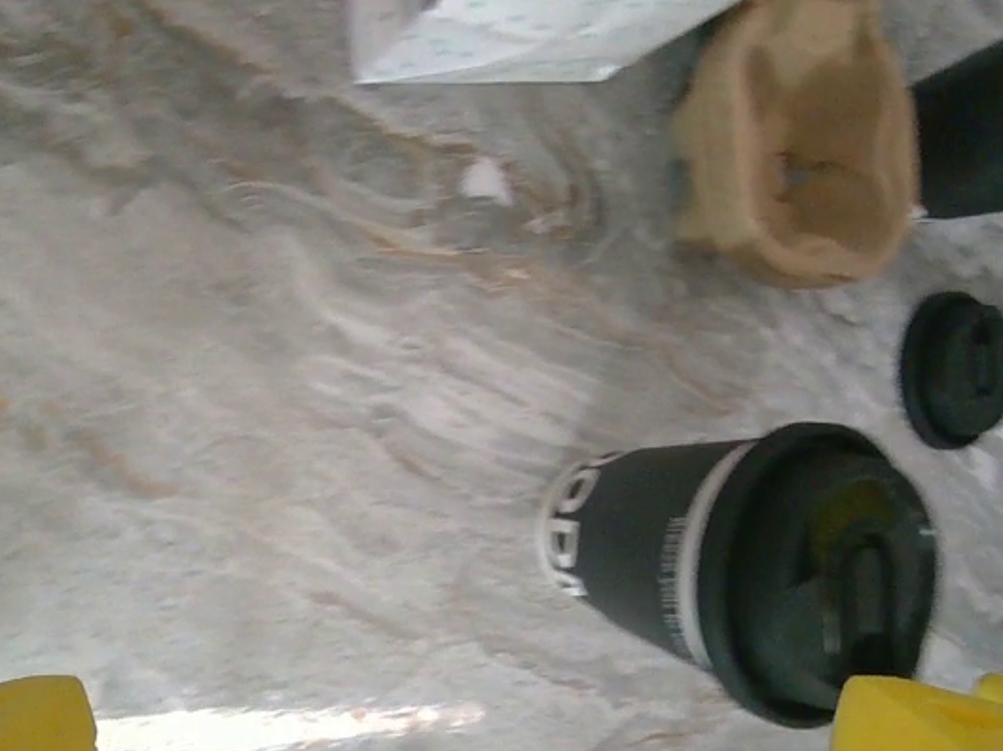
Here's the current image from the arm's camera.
Q1. Find the true width of the dark cup near <768, 560>.
A1. roughly 0.104 m

Q2. how far the black lid near <958, 353> from the dark cup near <768, 560>
A2. It comes to 0.287 m.

Q3. Which is closest to the camera between the dark cup near <768, 560> and the black lid near <958, 353>?
A3. It's the dark cup.

